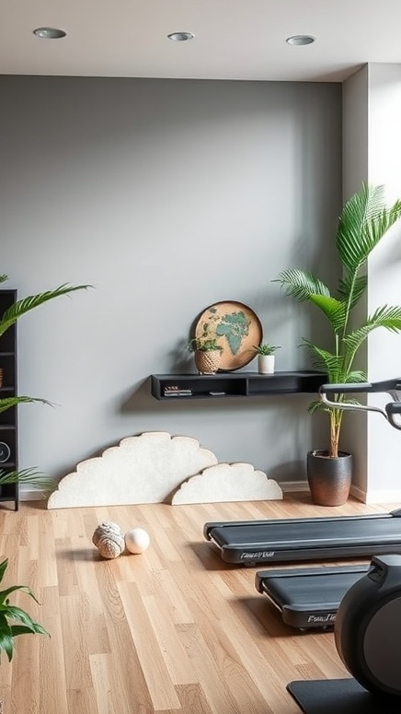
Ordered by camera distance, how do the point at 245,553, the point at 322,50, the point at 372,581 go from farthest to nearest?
the point at 322,50
the point at 245,553
the point at 372,581

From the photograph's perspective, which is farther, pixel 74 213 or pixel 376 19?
pixel 74 213

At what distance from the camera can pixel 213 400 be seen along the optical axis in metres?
6.38

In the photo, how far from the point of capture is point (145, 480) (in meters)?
6.18

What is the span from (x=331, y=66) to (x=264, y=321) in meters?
1.79

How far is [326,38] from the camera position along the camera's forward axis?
5278mm

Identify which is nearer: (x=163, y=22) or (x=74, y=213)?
(x=163, y=22)

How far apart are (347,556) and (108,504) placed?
200cm

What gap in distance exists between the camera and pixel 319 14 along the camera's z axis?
15.8ft

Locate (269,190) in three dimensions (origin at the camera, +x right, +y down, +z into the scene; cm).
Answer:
(49, -119, 638)

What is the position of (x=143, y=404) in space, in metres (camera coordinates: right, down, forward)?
(-0.40, 0.33, 6.28)

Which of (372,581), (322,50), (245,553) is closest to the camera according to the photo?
(372,581)

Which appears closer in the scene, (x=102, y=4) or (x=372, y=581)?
(x=372, y=581)

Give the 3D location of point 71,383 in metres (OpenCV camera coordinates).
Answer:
(-0.89, 0.18, 6.18)

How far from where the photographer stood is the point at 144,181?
244 inches

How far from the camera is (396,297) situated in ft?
19.9

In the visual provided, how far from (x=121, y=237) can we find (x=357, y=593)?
3.79m

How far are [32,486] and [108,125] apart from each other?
8.31ft

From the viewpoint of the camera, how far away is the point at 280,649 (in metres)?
3.55

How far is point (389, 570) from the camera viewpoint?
2934mm

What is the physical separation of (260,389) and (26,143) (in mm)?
2307

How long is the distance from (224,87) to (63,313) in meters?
1.95

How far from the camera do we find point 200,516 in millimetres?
5810
